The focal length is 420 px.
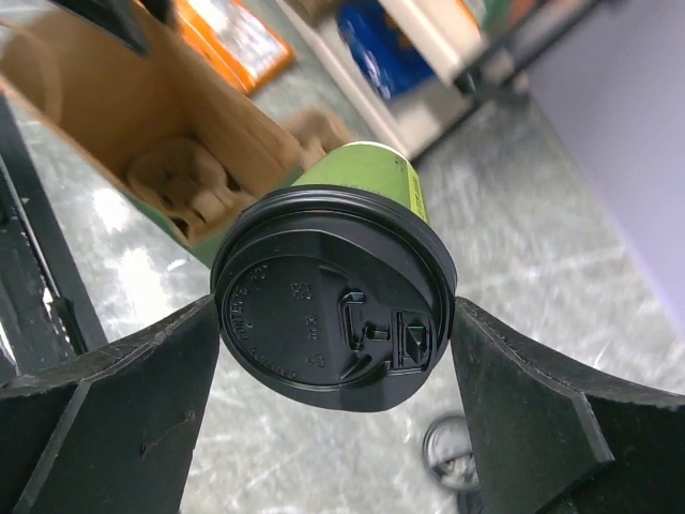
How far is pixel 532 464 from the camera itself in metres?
0.082

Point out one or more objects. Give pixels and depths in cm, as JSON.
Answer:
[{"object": "black lid", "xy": [334, 298], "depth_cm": 13.5}]

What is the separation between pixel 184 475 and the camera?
11.4 cm

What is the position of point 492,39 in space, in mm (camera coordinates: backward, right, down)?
(-411, 140, -212)

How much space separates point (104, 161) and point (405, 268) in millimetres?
485

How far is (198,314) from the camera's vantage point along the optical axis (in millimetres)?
125

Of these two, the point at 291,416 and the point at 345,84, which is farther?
the point at 345,84

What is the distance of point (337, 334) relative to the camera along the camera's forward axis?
0.466 feet

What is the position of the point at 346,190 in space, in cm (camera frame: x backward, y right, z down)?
(-12.9, -0.1, -2.0)

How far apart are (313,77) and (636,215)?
0.517 meters

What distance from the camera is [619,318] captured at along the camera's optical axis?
0.610 metres

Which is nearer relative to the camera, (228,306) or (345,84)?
(228,306)

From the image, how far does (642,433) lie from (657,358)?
2.295ft

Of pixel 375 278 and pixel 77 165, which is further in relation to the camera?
pixel 77 165

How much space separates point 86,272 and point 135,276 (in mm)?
62

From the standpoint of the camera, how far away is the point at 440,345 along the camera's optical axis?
135 millimetres

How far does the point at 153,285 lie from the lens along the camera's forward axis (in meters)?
0.547

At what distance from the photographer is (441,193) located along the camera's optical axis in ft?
2.041
